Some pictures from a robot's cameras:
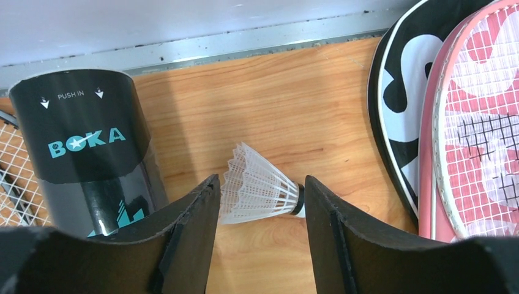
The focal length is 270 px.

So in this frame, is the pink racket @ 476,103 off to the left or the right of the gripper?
right
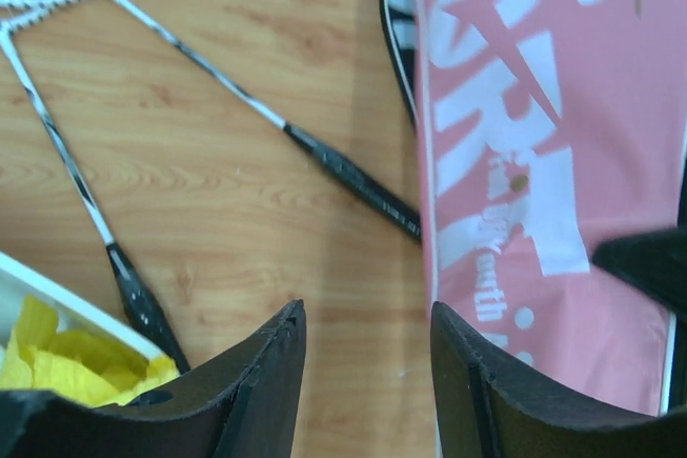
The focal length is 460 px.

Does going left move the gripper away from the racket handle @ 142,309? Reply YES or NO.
NO
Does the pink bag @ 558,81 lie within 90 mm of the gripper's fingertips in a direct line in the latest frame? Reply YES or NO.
NO
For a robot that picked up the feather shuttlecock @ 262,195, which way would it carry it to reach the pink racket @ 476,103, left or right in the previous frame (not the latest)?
right
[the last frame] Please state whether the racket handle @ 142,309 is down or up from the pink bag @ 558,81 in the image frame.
down
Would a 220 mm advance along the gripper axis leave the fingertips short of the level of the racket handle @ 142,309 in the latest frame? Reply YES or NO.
NO
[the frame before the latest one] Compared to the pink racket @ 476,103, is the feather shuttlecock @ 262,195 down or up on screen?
down
